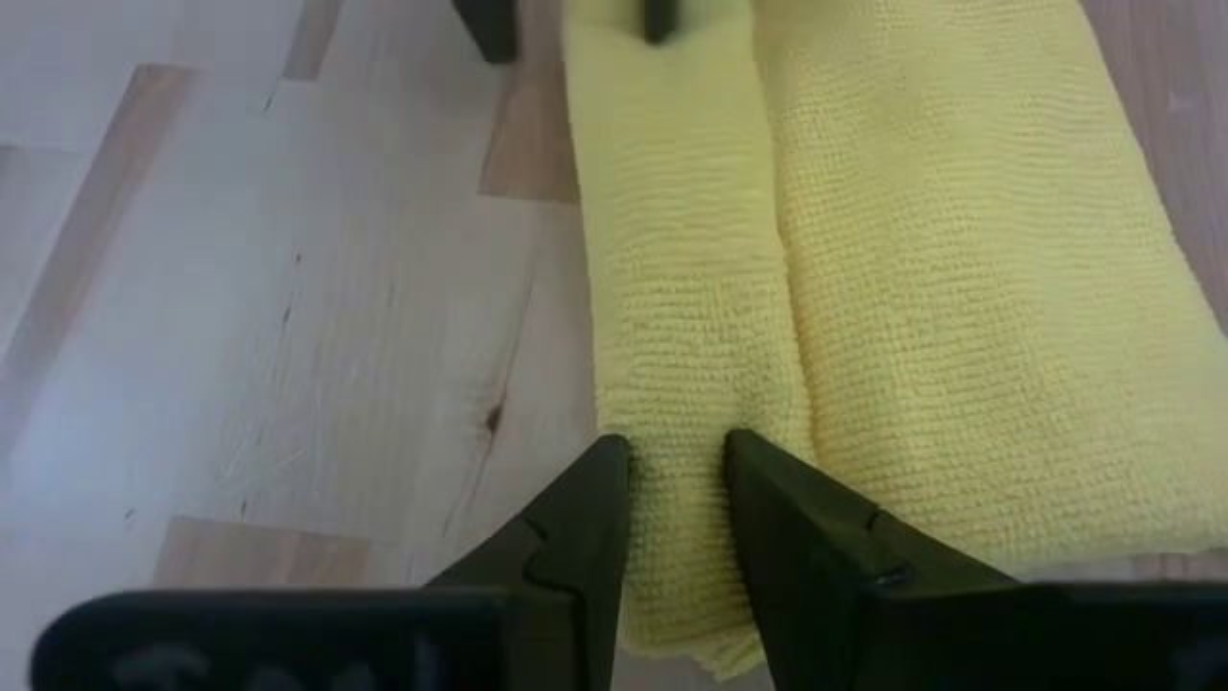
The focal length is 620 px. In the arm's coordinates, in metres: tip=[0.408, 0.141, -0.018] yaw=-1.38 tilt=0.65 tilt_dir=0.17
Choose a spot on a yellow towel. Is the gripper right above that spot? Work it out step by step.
Yellow towel: at (897, 290)
Where the gripper would land: (673, 453)
Offset right in the picture ≈ 0.039 m
Offset up in the picture ≈ 0.027 m
Picture right, in the arm's axes = (cos(yaw), sin(yaw)) = (cos(-1.38), sin(-1.38)) = (0.190, -0.982)
Picture up, in the arm's axes = (-sin(yaw), cos(yaw)) = (0.982, 0.190)
Move = offset right × picture right + offset up × picture up = 0.039 × (0.190, -0.982) + 0.027 × (0.982, 0.190) = (0.034, -0.033) m
New position = tip + move = (0.408, 0.141) + (0.034, -0.033) = (0.442, 0.108) m
Distance to move = √(0.034² + (-0.033)²) = 0.047 m
Lined up (within 0.02 m)? 0.047 ≥ 0.02, so no
